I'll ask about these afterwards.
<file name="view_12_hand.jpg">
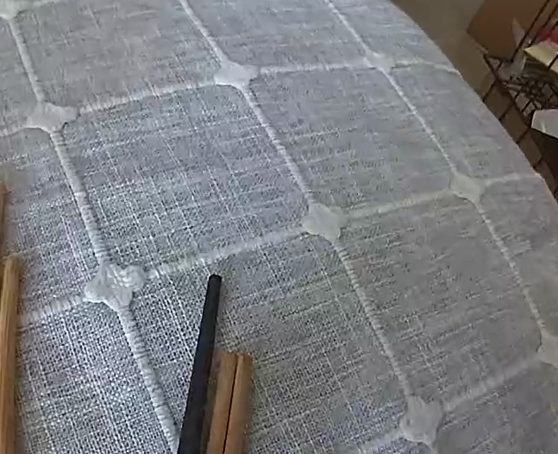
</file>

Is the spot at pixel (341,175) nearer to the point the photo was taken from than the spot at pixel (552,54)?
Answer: yes
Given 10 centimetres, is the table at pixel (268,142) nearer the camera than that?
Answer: no
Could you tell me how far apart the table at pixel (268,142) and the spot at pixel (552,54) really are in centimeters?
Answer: Roughly 38.9 centimetres.
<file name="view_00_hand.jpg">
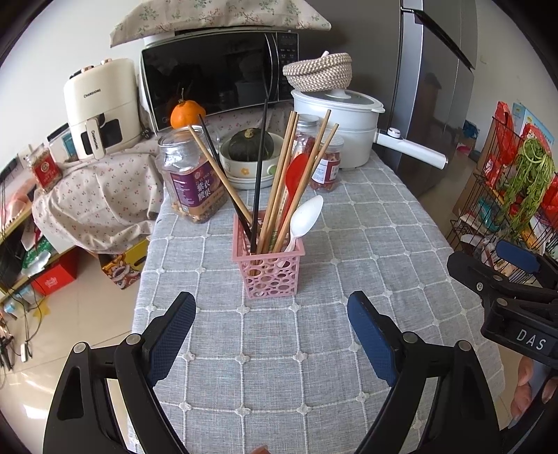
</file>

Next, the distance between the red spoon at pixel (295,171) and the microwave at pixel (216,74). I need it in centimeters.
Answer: 45.3 centimetres
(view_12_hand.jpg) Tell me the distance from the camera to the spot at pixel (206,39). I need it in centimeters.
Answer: Around 21.3 centimetres.
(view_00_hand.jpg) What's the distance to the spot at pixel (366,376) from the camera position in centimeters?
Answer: Depth: 20.8 centimetres.
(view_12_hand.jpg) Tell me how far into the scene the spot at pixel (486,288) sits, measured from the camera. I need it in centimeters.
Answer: It's 18.8 centimetres away.
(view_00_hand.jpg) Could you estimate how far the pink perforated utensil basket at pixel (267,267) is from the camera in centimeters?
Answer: Somewhere near 24.1 centimetres.
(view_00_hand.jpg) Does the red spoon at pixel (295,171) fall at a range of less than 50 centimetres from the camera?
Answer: yes
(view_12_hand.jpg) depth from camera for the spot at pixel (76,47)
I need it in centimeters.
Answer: The camera is 19.3 centimetres from the spot at pixel (76,47).
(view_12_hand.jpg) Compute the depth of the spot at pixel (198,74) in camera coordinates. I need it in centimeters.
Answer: Roughly 20.0 centimetres from the viewpoint.
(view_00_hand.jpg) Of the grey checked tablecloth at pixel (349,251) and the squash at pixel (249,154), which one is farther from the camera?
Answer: That would be the squash.
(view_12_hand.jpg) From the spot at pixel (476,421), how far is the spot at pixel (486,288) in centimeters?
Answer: 5.1 centimetres
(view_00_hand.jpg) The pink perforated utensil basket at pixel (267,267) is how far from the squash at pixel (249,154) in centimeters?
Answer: Roughly 27.1 centimetres.
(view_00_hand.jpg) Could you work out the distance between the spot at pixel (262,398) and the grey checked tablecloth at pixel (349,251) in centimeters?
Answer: It's about 26.3 centimetres.
